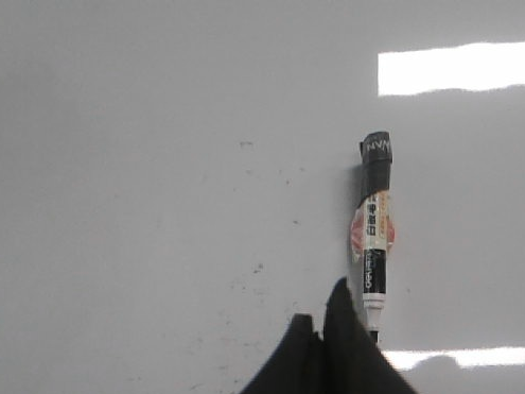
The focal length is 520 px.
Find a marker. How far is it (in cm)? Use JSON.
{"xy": [374, 149], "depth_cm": 34.7}
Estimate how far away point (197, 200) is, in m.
0.37
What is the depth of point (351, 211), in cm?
36.5
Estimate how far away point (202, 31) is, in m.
0.41
